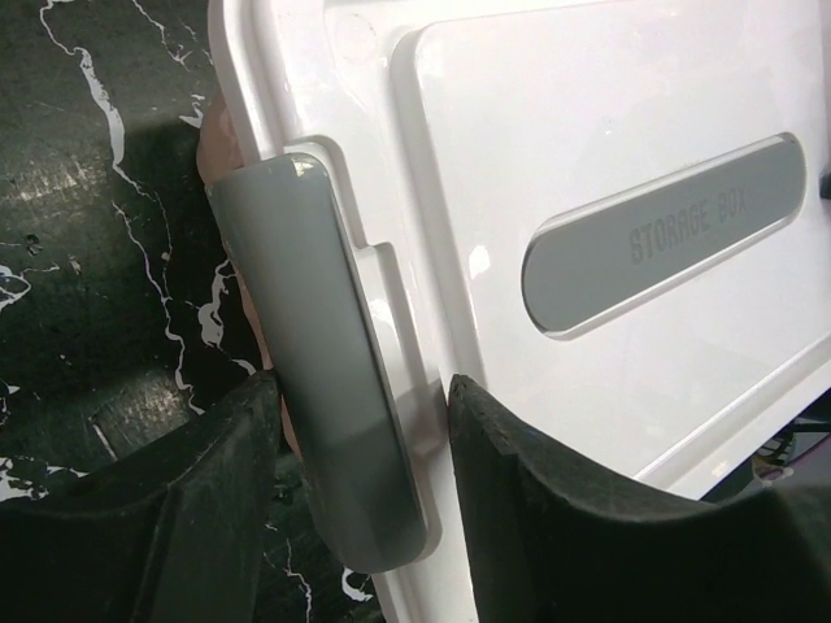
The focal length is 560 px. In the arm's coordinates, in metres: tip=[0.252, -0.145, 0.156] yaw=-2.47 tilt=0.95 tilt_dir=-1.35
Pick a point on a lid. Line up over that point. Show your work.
Lid: pixel (612, 130)
Where the gripper would land: (362, 383)
Gap right in the picture: about 0.080 m
Gap up in the picture: about 0.075 m
Picture right, in the arm's axes = (cos(yaw), sin(yaw)) = (cos(-2.47), sin(-2.47)) = (-0.783, -0.622)
Picture up, in the arm's axes = (-sin(yaw), cos(yaw)) = (0.622, -0.783)
Move = gap right * picture right + gap up * picture up = 0.080 * (-0.783, -0.622) + 0.075 * (0.622, -0.783) = (-0.016, -0.108) m
Target = tip + move = (0.252, -0.145) + (-0.016, -0.108) = (0.236, -0.253) m
Length of the move = sqrt((-0.016)^2 + (-0.108)^2) = 0.109 m
Lined up before moving (within 0.02 m)? 0.109 >= 0.02, so no
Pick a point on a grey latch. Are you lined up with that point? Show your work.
Grey latch: pixel (331, 338)
Where the gripper would land: (362, 383)
Gap right in the picture: about -0.019 m
Gap up in the picture: about 0.014 m
Picture right, in the arm's axes = (cos(yaw), sin(yaw)) = (cos(-2.47), sin(-2.47)) = (-0.783, -0.622)
Picture up, in the arm's axes = (-sin(yaw), cos(yaw)) = (0.622, -0.783)
Move = gap right * picture right + gap up * picture up = -0.019 * (-0.783, -0.622) + 0.014 * (0.622, -0.783) = (0.024, 0.001) m
Target = tip + move = (0.252, -0.145) + (0.024, 0.001) = (0.276, -0.144) m
Length of the move = sqrt(0.024^2 + 0.001^2) = 0.024 m
Lined up (within 0.02 m)? 0.024 >= 0.02, so no
